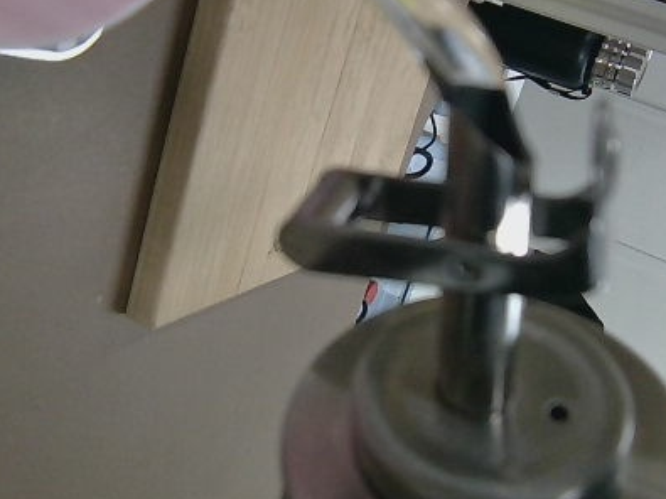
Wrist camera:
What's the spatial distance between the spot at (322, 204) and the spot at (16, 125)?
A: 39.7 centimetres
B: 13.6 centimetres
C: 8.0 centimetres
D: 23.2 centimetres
B
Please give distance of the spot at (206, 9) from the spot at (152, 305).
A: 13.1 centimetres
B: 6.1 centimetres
A
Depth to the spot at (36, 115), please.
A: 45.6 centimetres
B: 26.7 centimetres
B
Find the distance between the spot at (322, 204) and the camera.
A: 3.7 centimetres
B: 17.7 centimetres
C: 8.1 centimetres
B
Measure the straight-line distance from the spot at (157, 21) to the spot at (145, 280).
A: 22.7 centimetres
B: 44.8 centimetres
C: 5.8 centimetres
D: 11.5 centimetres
D
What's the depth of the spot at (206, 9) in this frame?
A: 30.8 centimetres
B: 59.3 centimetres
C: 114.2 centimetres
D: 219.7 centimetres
A
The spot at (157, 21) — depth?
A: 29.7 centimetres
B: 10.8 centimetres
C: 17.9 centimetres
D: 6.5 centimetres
A
